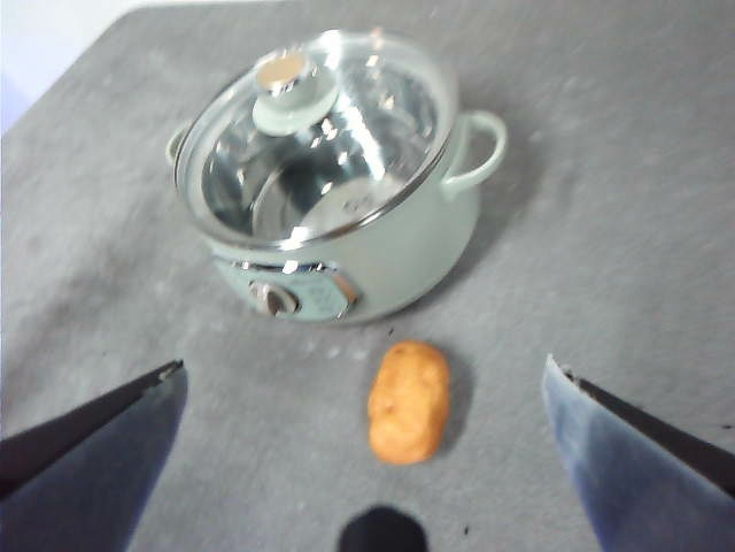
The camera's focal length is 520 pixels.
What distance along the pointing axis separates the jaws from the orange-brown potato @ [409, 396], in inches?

8.0

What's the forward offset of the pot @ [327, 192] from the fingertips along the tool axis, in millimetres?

423

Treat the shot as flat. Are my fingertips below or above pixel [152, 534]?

above

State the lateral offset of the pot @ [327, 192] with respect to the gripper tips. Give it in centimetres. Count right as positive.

-5.0

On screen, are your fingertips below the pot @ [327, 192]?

yes

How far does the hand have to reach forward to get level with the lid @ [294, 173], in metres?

0.413

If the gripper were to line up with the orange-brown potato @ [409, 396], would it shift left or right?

right

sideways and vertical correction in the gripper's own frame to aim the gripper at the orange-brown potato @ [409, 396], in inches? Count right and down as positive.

[0.9, 5.4]

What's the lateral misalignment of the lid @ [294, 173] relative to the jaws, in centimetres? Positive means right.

-8.2

